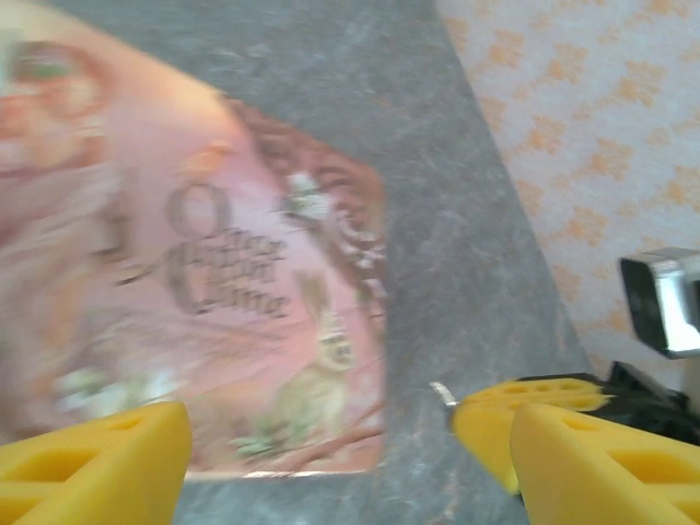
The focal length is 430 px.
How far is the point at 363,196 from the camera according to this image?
10.28 inches

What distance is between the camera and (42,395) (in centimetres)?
13.8

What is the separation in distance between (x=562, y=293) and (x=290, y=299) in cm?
56.7

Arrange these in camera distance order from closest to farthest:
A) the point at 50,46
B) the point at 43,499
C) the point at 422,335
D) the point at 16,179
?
the point at 43,499, the point at 16,179, the point at 50,46, the point at 422,335

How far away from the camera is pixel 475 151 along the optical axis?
0.544 metres

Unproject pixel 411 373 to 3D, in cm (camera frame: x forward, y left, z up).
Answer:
(36.1, -5.6, -9.2)

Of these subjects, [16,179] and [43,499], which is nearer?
[43,499]

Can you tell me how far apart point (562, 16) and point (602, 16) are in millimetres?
49

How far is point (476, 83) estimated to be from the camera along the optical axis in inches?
26.55

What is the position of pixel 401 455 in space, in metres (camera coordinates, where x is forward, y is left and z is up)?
(0.328, -0.044, -0.147)

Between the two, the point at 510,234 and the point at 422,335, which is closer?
the point at 422,335

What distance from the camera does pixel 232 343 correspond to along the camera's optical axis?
0.603ft

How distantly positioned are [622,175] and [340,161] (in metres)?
0.480

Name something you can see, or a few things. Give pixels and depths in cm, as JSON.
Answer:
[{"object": "tin", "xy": [197, 263], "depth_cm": 18.5}]

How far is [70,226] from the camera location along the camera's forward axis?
0.158 m

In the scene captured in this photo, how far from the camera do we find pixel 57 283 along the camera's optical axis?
150 millimetres

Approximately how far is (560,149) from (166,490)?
660 mm

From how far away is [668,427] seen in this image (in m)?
0.166
